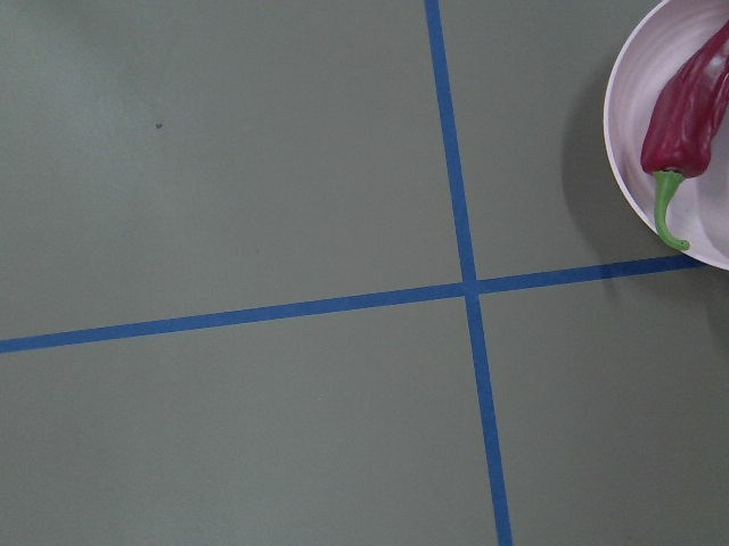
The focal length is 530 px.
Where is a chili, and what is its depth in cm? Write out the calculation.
Location: (682, 107)
Opposite edges: (657, 230), (707, 40)
Apparent size = √((707 - 657)² + (230 - 40)²) = 196 px
True size ≈ 12.9 cm
Depth = focal length × true size / apparent size = 530 × 12.9 / 196 = 34.9 cm
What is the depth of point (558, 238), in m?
0.37
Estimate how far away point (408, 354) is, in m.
0.38
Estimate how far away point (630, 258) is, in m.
0.37
